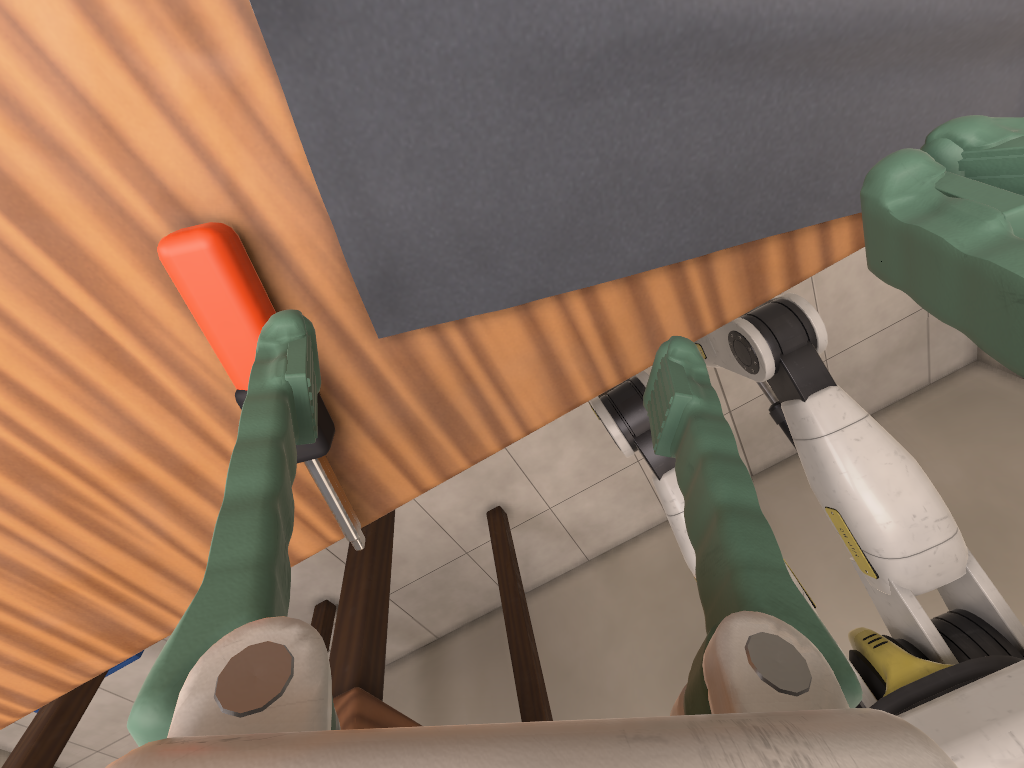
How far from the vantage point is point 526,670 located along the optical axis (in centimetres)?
94.2

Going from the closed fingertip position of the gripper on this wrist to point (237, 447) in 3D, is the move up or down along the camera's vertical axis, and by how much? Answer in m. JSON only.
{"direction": "down", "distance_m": 0.023}

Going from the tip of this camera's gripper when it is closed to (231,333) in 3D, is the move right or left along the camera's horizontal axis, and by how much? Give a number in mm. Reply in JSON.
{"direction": "left", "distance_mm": 115}

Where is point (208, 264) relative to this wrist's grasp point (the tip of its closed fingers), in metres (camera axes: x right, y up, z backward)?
(-0.116, 0.040, -0.010)

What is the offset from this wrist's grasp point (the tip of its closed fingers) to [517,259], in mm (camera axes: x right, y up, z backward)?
(11, 53, -53)

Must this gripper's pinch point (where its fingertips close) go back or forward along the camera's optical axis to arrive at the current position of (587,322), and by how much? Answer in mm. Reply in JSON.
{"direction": "forward", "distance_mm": 82}

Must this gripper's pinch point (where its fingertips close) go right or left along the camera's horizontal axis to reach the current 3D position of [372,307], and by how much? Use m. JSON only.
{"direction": "left", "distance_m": 0.061}

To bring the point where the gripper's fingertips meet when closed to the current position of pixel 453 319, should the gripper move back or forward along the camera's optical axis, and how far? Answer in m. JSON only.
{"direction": "forward", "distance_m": 0.061}

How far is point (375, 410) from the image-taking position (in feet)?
0.86

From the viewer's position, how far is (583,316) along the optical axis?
25.6cm

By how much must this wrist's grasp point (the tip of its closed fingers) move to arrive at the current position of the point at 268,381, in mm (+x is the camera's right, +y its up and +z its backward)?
(-60, -8, 49)

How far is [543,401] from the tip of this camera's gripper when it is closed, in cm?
10.8

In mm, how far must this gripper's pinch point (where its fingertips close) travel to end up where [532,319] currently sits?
82

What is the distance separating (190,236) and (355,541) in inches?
7.41

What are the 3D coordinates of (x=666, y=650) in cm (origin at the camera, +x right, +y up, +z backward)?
(41.4, -71.4, -122.6)

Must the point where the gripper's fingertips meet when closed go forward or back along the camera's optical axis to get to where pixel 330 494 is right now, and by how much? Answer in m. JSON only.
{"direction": "forward", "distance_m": 0.084}

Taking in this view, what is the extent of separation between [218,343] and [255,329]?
0.02m

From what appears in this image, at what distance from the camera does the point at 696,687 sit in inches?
3.06

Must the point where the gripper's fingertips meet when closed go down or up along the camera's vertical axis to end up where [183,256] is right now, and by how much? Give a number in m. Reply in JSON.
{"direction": "up", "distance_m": 0.042}

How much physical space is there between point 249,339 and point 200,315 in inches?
0.81
